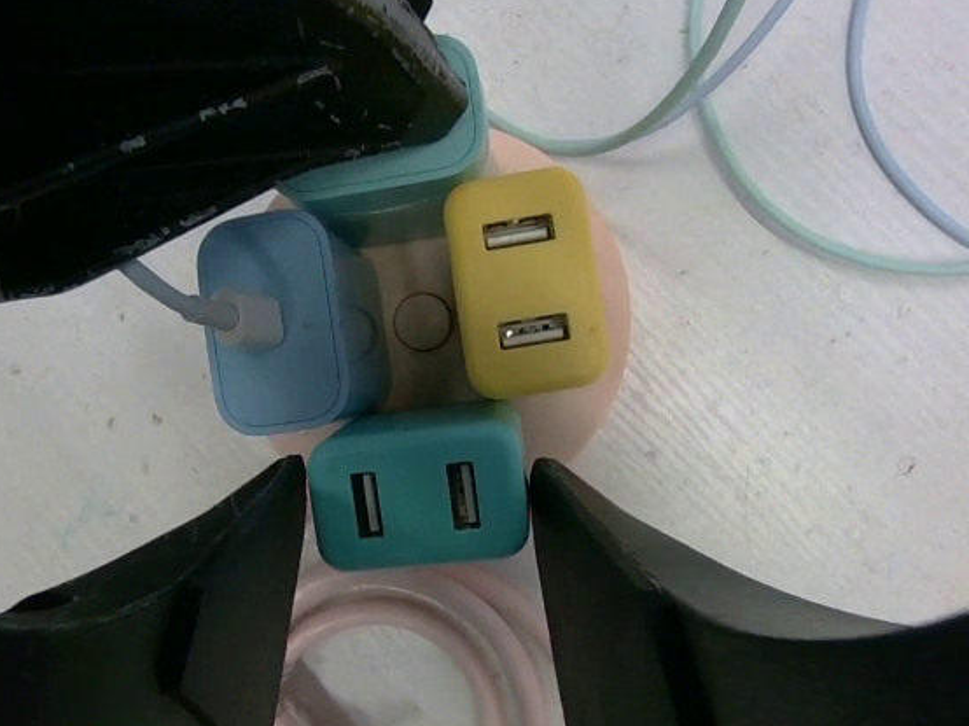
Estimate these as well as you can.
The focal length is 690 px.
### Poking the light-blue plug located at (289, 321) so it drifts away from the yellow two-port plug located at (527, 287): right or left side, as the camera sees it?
right

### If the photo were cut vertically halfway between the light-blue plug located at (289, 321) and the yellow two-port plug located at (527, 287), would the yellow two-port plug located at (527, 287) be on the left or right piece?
right

